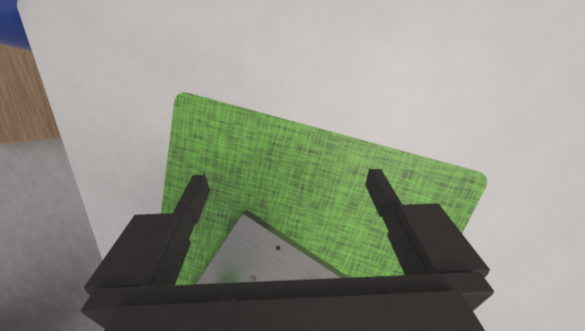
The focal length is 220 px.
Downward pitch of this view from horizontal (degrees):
76
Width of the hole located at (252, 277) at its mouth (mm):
8
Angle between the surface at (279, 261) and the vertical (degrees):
90
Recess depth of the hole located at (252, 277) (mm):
3
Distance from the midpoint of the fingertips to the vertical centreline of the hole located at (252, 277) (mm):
141
